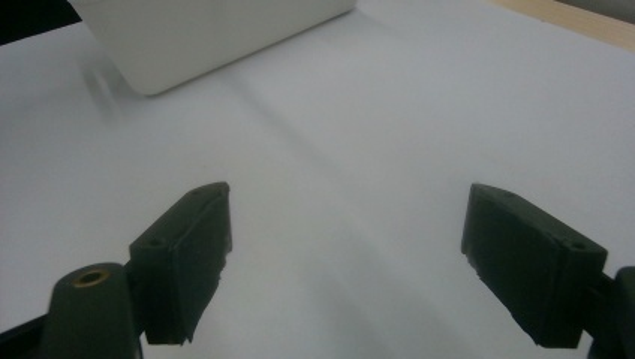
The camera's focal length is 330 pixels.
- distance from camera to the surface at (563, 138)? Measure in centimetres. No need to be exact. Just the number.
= 23
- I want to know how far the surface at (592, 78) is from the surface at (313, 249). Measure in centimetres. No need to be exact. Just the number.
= 27
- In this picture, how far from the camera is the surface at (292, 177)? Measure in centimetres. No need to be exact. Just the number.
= 23
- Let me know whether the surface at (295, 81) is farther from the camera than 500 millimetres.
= no
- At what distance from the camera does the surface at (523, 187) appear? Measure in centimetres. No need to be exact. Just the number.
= 21
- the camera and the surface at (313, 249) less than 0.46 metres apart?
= yes
